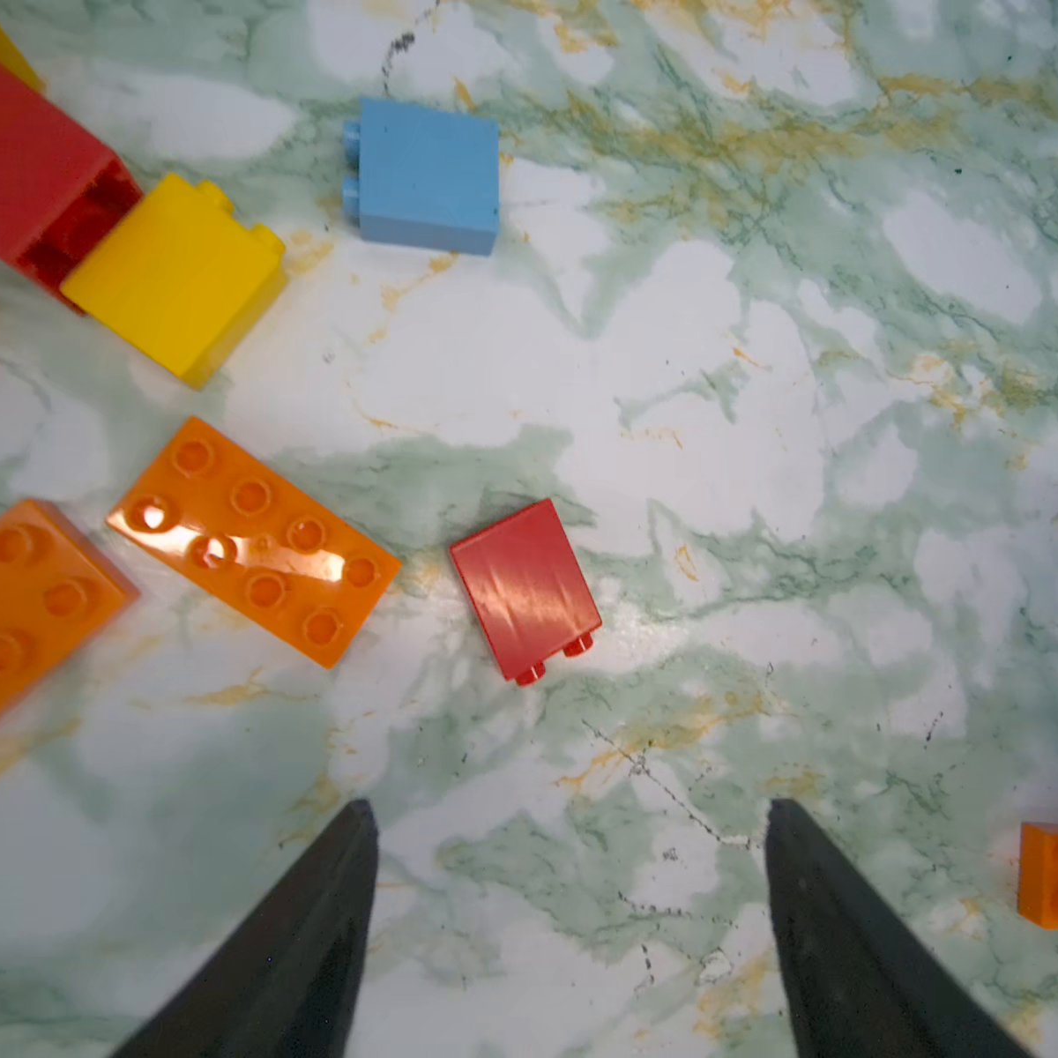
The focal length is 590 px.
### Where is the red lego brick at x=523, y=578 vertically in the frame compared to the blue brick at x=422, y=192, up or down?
down

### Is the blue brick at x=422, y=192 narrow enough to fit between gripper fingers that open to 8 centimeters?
yes

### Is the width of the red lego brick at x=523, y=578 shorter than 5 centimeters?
yes

